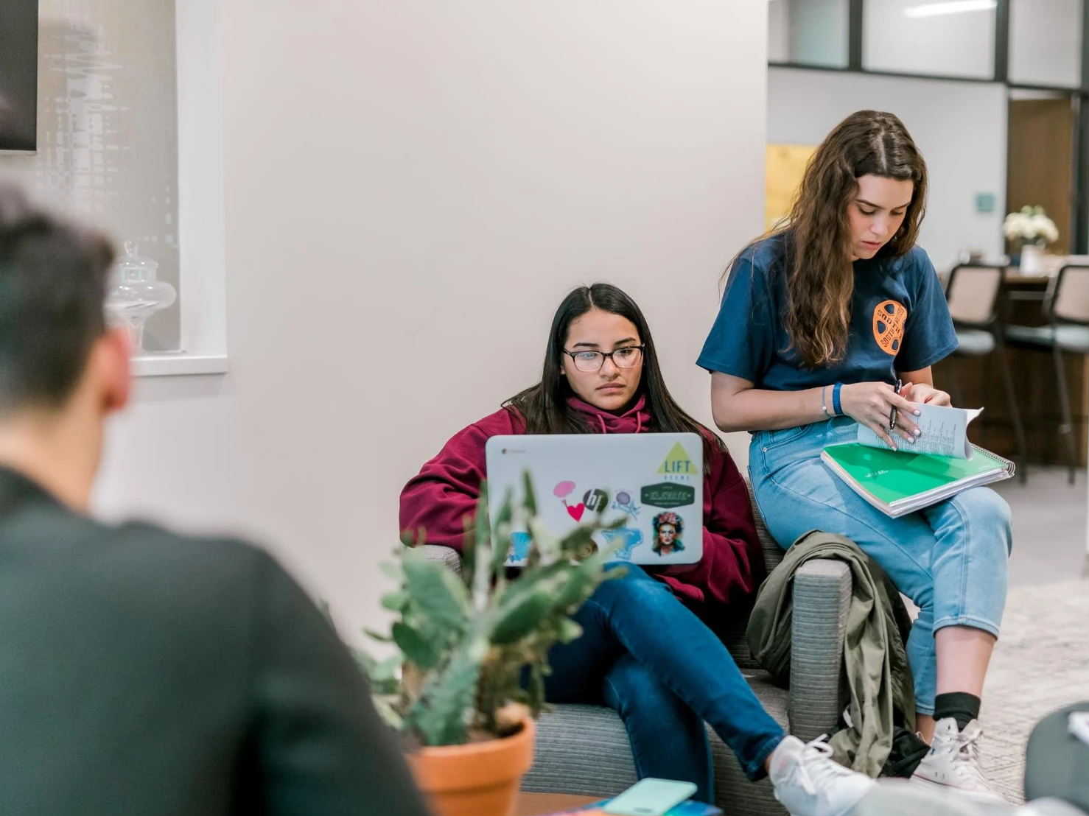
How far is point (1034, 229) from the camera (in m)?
8.234
